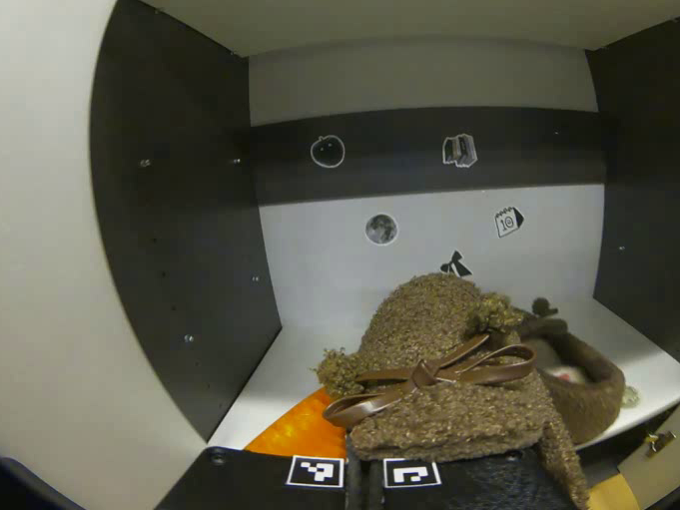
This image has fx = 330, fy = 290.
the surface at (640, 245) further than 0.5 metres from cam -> no
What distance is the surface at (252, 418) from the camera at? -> 29.0 centimetres
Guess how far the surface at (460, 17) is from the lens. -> 21.6 centimetres
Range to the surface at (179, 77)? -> 20.5 centimetres
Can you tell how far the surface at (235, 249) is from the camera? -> 33.6 centimetres
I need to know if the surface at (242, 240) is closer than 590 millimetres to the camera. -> yes
